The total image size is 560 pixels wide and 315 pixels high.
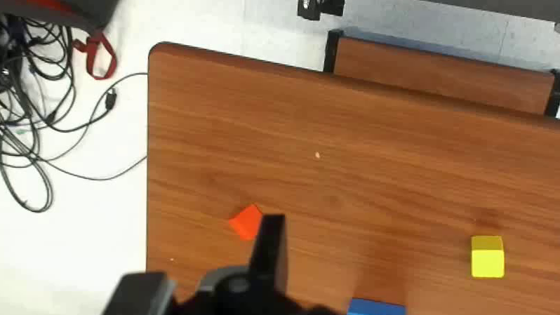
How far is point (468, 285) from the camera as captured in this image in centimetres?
51.3

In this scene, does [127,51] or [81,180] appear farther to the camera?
[81,180]

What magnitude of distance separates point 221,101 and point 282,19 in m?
0.764

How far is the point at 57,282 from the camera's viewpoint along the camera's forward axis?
6.007 feet

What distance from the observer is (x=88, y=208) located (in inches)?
65.96

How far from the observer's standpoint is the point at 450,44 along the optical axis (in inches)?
43.85

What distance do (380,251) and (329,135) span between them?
13.6 centimetres

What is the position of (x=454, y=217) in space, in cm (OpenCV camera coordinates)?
(17.3, 6.0, 49.5)

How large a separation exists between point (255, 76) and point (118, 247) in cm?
131.7

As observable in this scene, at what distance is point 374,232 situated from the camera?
52.9cm

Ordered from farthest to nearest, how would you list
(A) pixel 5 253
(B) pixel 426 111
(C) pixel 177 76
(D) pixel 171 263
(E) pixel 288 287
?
(A) pixel 5 253
(D) pixel 171 263
(E) pixel 288 287
(C) pixel 177 76
(B) pixel 426 111

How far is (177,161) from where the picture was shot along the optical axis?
0.580m

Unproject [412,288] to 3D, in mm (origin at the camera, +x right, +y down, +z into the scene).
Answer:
(143, 141, 536)

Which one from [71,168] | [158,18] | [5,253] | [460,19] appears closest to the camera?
[460,19]

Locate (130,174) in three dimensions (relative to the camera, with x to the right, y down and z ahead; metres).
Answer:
(-0.435, 0.051, 1.578)

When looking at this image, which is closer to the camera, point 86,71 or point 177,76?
point 177,76

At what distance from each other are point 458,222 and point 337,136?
0.148m

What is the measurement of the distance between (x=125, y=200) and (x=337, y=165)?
1217mm

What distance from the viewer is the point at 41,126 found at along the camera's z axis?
162.7cm

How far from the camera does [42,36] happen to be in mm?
1504

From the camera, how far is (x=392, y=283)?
542mm

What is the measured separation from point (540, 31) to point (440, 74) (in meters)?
0.538
